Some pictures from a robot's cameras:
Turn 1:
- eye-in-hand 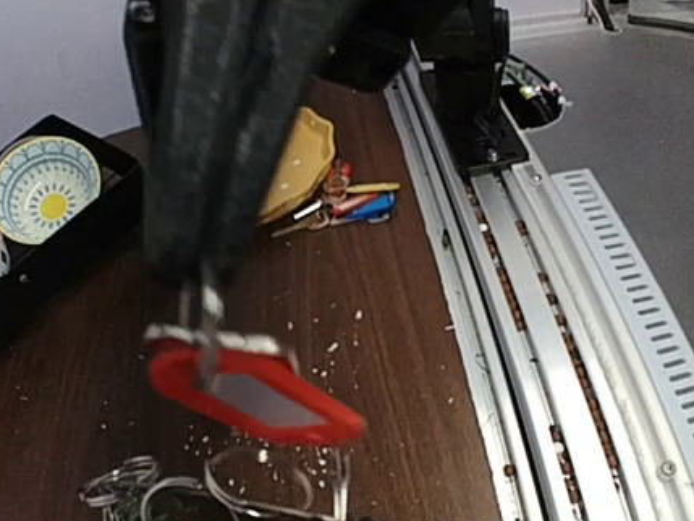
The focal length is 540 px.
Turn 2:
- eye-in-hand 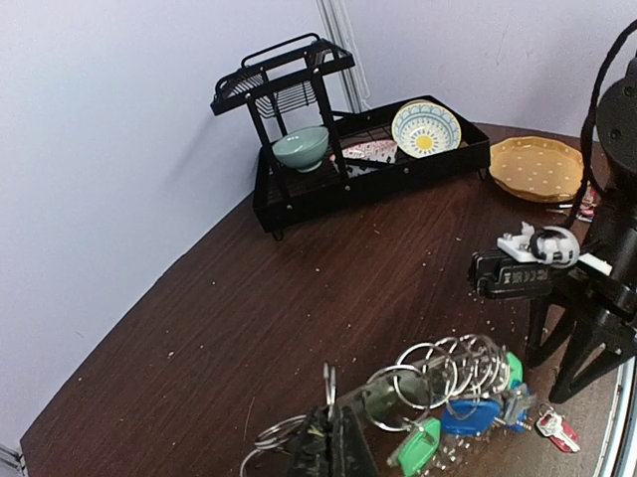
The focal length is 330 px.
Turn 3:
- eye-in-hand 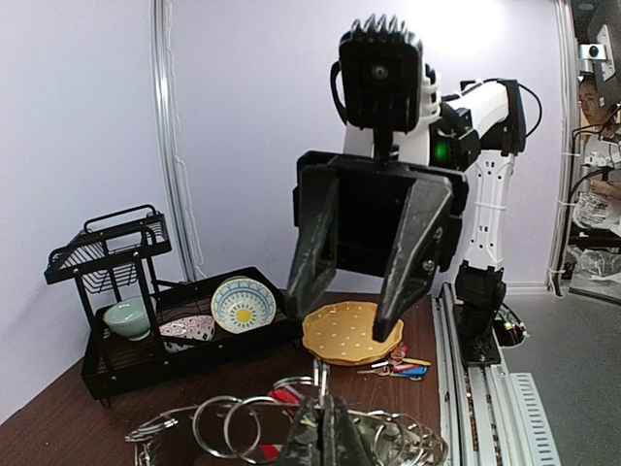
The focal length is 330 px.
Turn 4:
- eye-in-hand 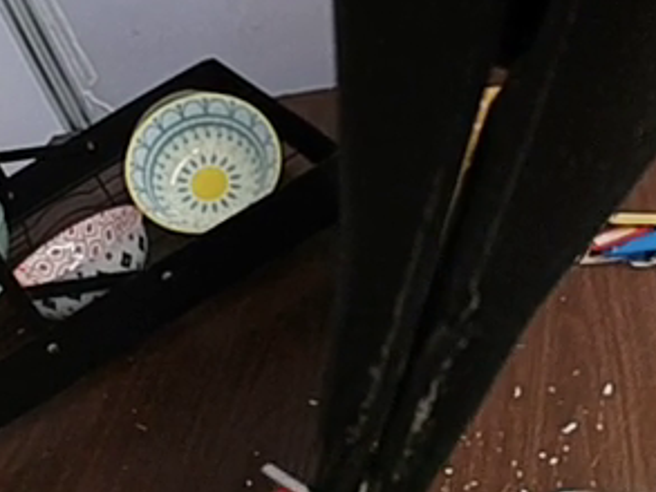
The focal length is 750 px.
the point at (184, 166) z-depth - 24.1 inches
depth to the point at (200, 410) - 19.4 inches
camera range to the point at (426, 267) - 3.2 inches
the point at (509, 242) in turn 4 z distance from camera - 3.1 inches
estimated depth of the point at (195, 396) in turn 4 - 19.8 inches
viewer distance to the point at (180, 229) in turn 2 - 23.8 inches
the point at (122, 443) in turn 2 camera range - 13.4 inches
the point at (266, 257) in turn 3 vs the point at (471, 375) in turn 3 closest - the point at (471, 375) in turn 3
